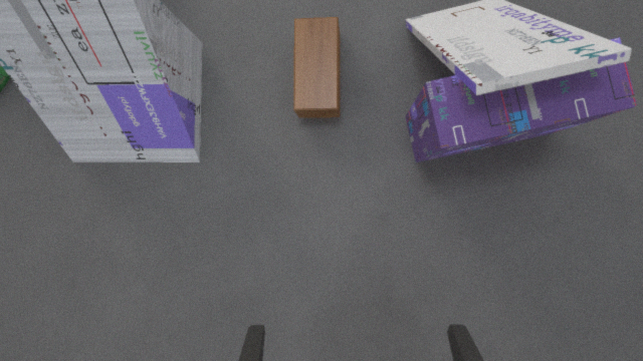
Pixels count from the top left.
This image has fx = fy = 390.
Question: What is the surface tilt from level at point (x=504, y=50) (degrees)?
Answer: 54 degrees

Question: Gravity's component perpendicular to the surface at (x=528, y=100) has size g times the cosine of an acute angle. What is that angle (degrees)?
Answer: 0 degrees

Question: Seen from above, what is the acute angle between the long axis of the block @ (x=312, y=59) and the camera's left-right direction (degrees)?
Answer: 90 degrees

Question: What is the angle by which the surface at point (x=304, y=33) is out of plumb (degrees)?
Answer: 90 degrees

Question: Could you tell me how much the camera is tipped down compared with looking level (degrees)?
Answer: 84 degrees

